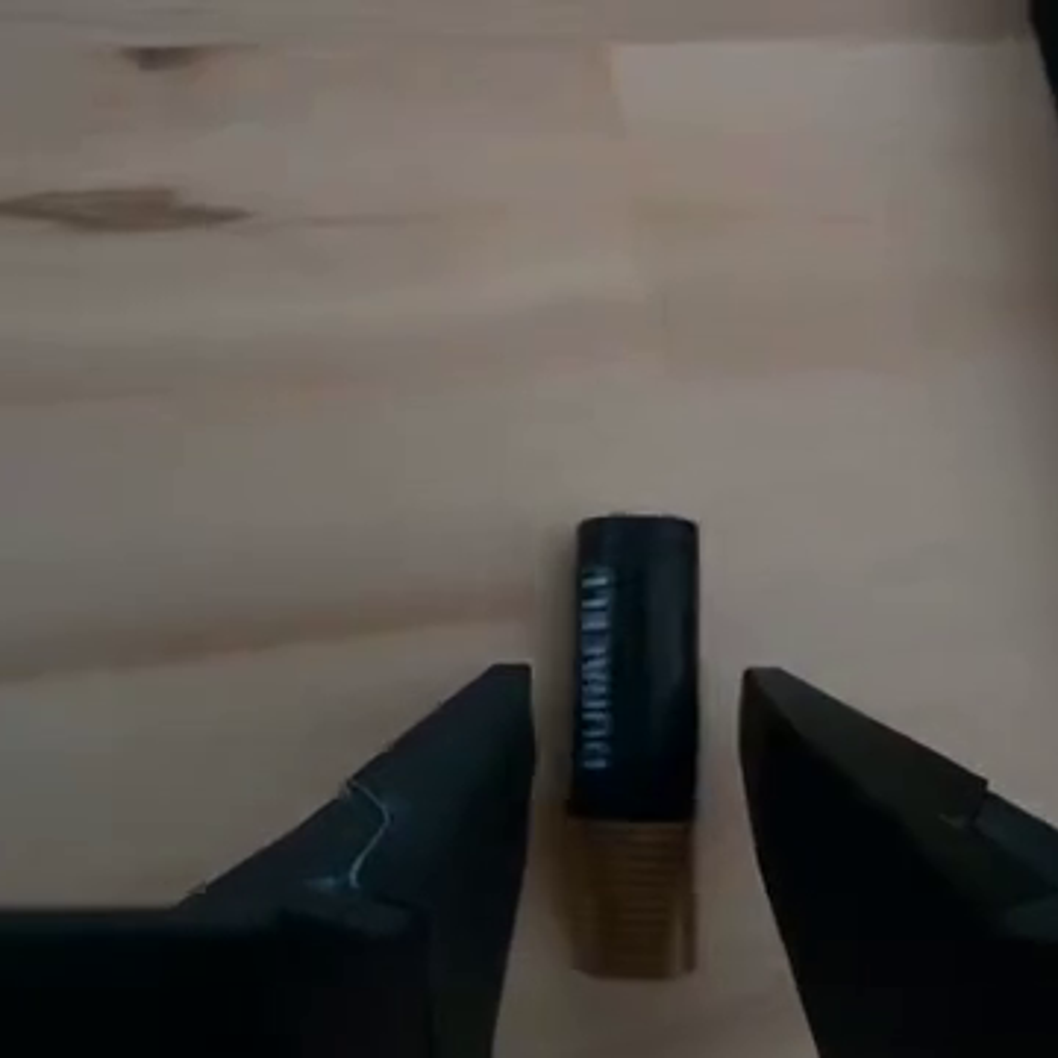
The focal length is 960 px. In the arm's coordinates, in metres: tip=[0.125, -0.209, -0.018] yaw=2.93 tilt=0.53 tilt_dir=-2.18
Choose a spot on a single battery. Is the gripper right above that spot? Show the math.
Single battery: pixel (630, 733)
Spot straight below the gripper: (638, 694)
Error right in the picture ≈ -0.004 m
Error up in the picture ≈ -0.004 m
Picture right, in the arm's axes = (cos(yaw), sin(yaw)) = (cos(2.93), sin(2.93)) = (-0.978, 0.210)
Picture up, in the arm's axes = (-sin(yaw), cos(yaw)) = (-0.210, -0.978)
Move = error right × picture right + error up × picture up = -0.004 × (-0.978, 0.210) + (-0.004) × (-0.210, -0.978) = (0.005, 0.003) m
Goal = tip + move = (0.125, -0.209) + (0.005, 0.003) = (0.130, -0.206) m
Length of the move = √(0.005² + 0.003²) = 0.006 m
Lined up (within 0.02 m)? 0.006 < 0.02, so yes
